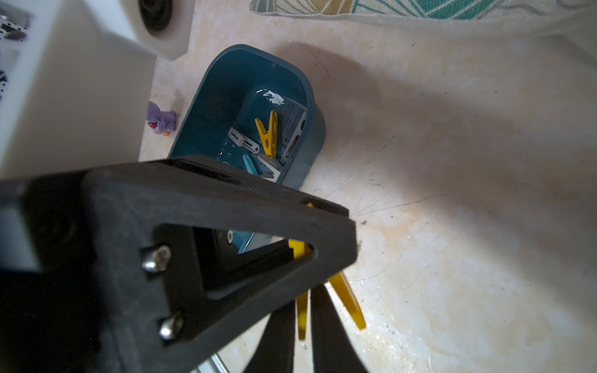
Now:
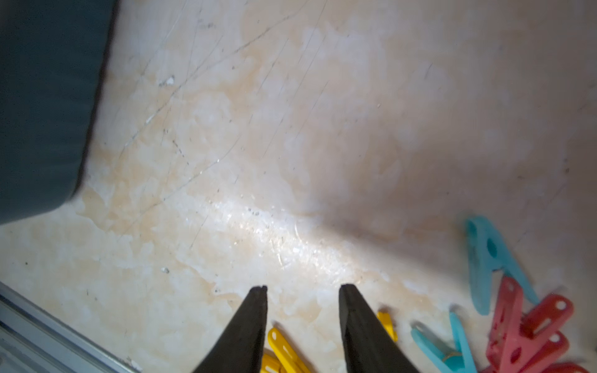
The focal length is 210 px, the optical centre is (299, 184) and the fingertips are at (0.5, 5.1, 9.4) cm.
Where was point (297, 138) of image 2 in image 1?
[441, 285]
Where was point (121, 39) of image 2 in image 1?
[312, 177]
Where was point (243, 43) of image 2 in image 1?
[403, 202]
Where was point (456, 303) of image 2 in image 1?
out of view
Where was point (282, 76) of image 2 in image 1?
[433, 234]
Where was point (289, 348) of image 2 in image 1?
out of view
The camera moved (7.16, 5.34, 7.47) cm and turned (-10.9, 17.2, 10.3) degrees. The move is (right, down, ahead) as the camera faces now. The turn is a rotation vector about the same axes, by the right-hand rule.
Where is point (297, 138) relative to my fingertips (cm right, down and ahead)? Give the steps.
Same point in image 1: (441, 285)
Lens distortion: small, but non-square pixels can throw off triangulation
Estimated depth ≈ 14.3 cm
Right of the camera ≈ -0.1 cm
Down from the camera ≈ -2.9 cm
From the fingertips = (right, down, depth) − fingertips = (-0.1, -2.9, 14.3) − (0.5, 5.1, 9.4) = (-0.6, -8.0, 4.9) cm
Is that point where the fingertips would close? no
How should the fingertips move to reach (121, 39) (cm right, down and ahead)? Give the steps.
Same point in image 1: (312, 177)
Lens distortion: small
Corrected for the turn = (312, 177) rotated by (10.9, -17.2, -10.3) degrees = (242, 139)
Disparity in x = 242 − 121 = 121 px
Pixels from centre = 242 − 299 = -57 px
Depth = (focal length × move right − pixels from centre × move ahead) / disparity = (210 × 7.16 − (-57) × 7.47) / 121 = (1503.6 − (-425.79)) / 121 = 1929.39 / 121 = 15.9 cm
Right of the camera ≈ -13.6 cm
Down from the camera ≈ -10.3 cm
From the fingertips = (right, down, depth) − fingertips = (-13.6, -10.3, 15.9) − (0.5, 5.1, 9.4) = (-14.1, -15.4, 6.5) cm
Is that point where the fingertips would close? no
